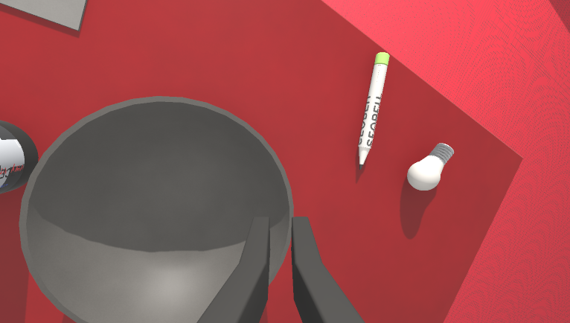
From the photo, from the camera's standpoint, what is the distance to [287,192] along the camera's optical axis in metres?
0.179

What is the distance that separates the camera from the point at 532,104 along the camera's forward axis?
1.158 meters

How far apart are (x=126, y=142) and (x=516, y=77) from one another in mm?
1445

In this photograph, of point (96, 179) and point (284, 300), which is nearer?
point (96, 179)

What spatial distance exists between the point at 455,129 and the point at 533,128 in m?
1.271

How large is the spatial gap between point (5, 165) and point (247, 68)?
0.160 meters

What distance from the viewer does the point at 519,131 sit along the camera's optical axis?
115.3 cm

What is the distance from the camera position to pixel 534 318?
131.3cm

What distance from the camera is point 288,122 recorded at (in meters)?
0.227

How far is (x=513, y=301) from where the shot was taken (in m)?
1.255

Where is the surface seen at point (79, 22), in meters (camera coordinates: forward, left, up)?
(0.177, 0.135, 0.090)

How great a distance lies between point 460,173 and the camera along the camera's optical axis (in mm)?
287

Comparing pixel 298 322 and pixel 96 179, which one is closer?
pixel 96 179

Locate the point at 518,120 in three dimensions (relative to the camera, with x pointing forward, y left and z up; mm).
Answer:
(1143, -976, 172)

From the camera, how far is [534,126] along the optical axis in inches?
46.29

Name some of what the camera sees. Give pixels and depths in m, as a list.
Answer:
- bulb (429, 168): 0.244 m
- bowl (149, 214): 0.199 m
- marker (373, 105): 0.237 m

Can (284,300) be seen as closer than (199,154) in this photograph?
No

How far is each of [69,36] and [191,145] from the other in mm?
103
